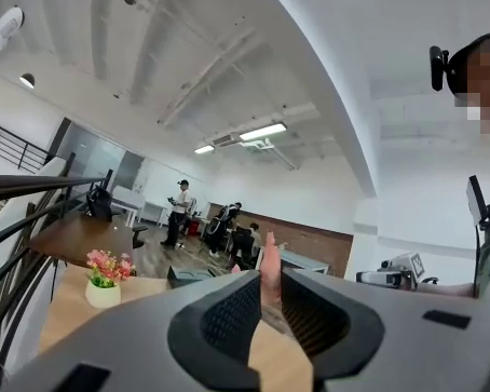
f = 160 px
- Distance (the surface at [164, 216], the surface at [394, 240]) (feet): 21
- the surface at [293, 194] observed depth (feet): 13
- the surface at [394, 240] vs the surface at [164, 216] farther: surface at [164, 216]
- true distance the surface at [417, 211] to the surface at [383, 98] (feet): 6
